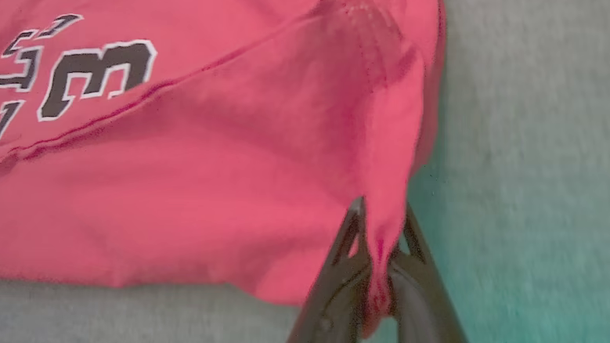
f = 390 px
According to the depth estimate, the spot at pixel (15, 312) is 191 mm from the camera.
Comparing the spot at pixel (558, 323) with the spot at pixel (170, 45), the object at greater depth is the spot at pixel (170, 45).
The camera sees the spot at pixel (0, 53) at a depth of 276 mm.
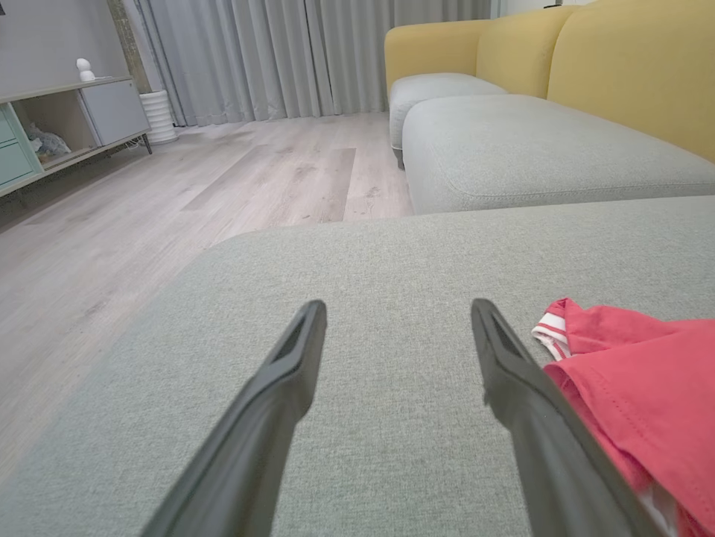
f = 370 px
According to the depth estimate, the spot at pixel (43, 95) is 1953 mm from the camera.
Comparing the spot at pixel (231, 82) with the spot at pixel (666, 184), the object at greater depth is the spot at pixel (231, 82).
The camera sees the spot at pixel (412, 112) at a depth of 1437 mm.
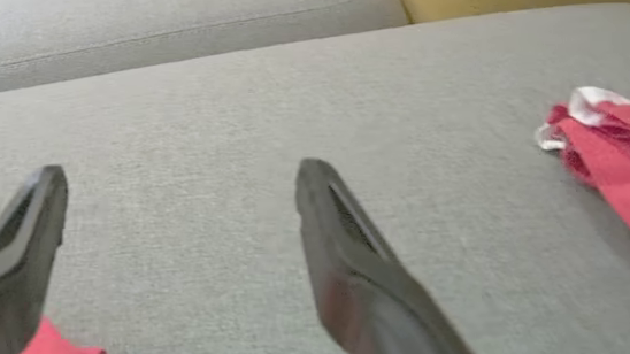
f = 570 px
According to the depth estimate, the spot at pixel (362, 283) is 85 mm from the camera.
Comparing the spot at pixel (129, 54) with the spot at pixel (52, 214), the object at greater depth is the spot at pixel (129, 54).
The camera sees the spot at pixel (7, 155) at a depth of 331 mm.
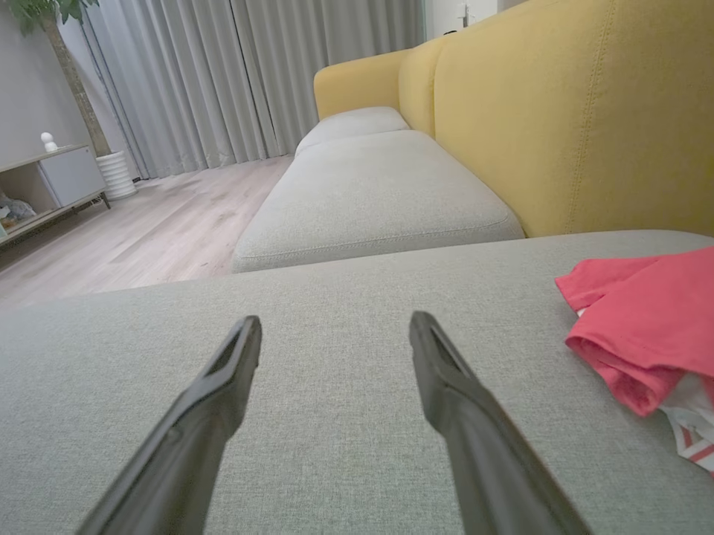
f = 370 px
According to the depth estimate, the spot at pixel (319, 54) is 3411 mm from the camera.
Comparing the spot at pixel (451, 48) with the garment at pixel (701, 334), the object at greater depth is the spot at pixel (451, 48).
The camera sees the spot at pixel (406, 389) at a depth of 272 mm.
